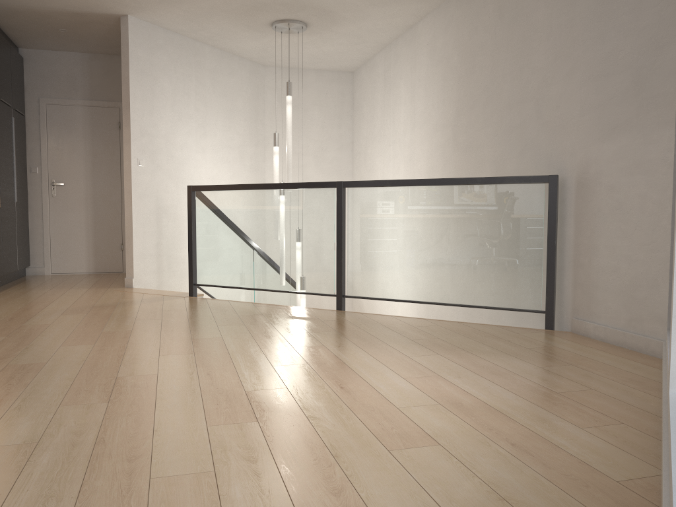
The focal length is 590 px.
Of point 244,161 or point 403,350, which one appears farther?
point 244,161

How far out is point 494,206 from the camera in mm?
3955

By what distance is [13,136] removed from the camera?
642cm

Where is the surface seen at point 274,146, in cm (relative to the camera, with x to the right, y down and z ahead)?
(-65, -111, 607)

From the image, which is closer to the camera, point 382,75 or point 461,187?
point 461,187

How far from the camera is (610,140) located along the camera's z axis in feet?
11.1

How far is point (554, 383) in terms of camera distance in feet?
8.51

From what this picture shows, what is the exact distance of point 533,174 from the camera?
412cm

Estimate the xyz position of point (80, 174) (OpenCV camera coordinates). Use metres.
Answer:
(-3.16, -0.97, 7.19)

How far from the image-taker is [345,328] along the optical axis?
3843 millimetres

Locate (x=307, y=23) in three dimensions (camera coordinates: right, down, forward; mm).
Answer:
(-315, -2357, 5999)

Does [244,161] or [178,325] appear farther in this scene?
[244,161]

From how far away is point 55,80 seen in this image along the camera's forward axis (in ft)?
23.1

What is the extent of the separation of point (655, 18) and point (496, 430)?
2.39 metres

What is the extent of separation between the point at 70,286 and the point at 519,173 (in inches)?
178

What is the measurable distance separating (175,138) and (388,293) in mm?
3308

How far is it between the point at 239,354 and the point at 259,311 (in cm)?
141

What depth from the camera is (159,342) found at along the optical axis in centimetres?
340

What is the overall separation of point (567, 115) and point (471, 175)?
4.20 feet

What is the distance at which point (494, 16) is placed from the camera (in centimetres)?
456

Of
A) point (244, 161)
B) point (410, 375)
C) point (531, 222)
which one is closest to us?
point (410, 375)

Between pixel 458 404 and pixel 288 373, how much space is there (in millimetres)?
836

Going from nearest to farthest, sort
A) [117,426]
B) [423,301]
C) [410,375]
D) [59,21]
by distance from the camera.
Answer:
[117,426], [410,375], [423,301], [59,21]
